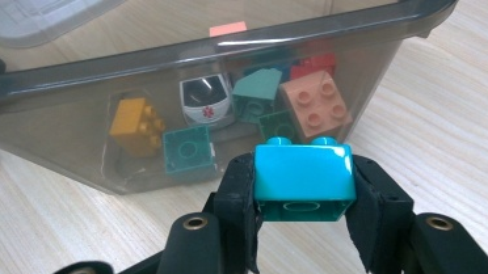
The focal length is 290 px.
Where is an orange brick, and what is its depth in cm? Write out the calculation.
Location: (137, 127)
Opposite edges: (115, 119), (160, 135)
Size in the image = √((160 - 115)² + (135 - 119)²) = 48 px
Physical size ≈ 2.3 cm
Depth = focal length · physical size / size in the image = 290 · 2.3 / 48 = 13.9 cm
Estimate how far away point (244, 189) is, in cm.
7.6
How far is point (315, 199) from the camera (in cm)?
8.5
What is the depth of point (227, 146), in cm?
17.1
